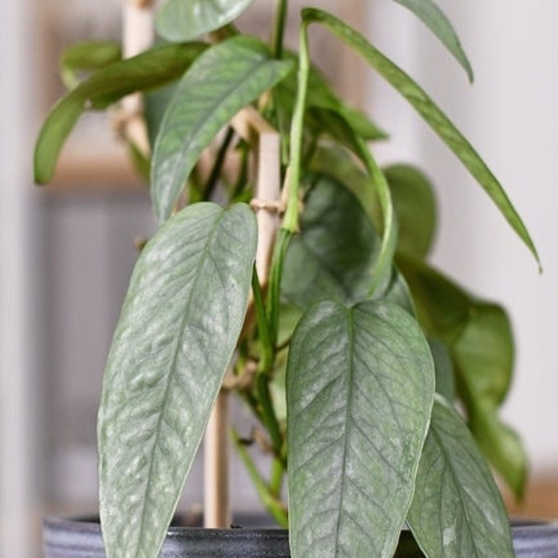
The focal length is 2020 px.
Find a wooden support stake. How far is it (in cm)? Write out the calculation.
Pixel: (263, 260)
Edge pixels: (211, 524), (267, 123)
Size in the image = √((267 - 211)² + (524 - 123)²) = 405 px
True size ≈ 19.0 cm
Depth = focal length × true size / size in the image = 2020 × 19.0 / 405 = 94.8 cm
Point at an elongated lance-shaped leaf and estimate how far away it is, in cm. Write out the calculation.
Pixel: (429, 116)
Edge pixels: (315, 8), (538, 263)
Size in the image = √((538 - 315)² + (263 - 8)²) = 339 px
True size ≈ 14.4 cm
Depth = focal length × true size / size in the image = 2020 × 14.4 / 339 = 85.8 cm
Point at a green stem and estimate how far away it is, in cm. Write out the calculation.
Pixel: (298, 136)
Edge pixels: (290, 231), (307, 24)
Size in the image = √((307 - 290)² + (231 - 24)²) = 208 px
True size ≈ 9.1 cm
Depth = focal length × true size / size in the image = 2020 × 9.1 / 208 = 88.4 cm
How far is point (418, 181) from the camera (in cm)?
112.6
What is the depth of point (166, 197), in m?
0.85
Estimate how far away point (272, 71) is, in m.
0.90
